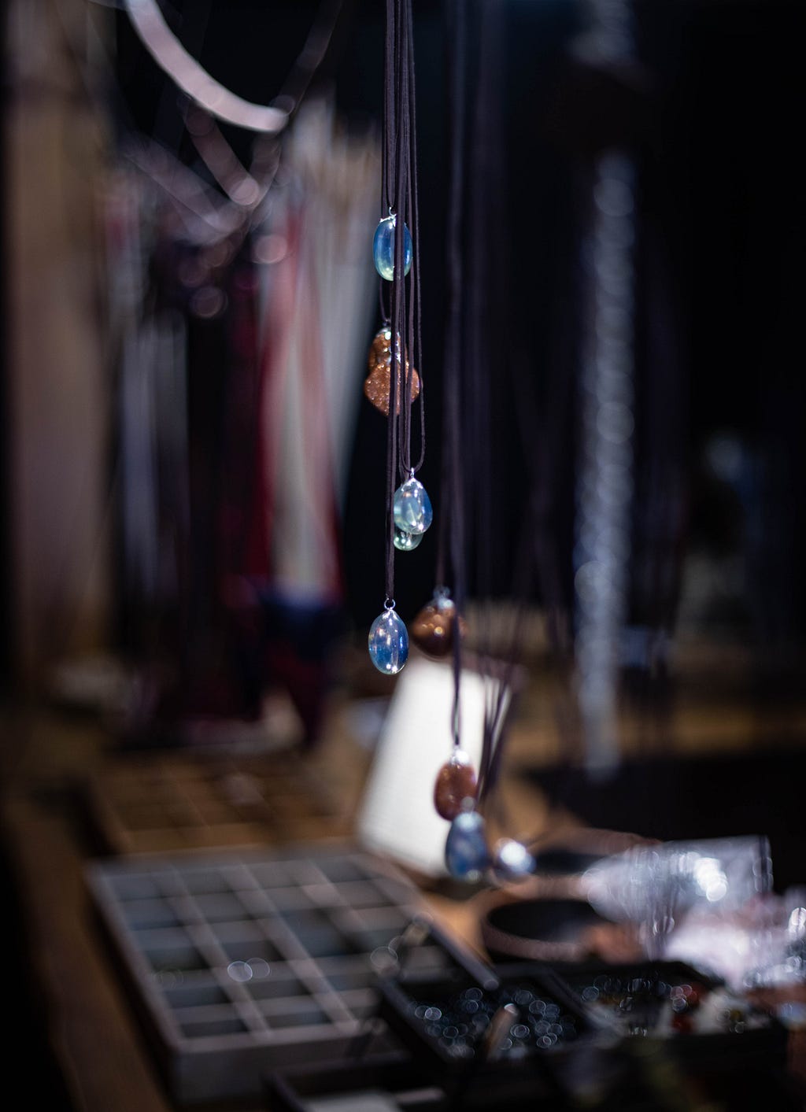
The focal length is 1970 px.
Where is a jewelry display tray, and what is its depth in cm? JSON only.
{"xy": [253, 955], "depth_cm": 127.2}
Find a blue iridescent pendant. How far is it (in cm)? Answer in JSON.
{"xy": [388, 642], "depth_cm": 78.0}
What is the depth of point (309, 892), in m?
1.393
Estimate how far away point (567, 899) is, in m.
1.275
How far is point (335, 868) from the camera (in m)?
1.447
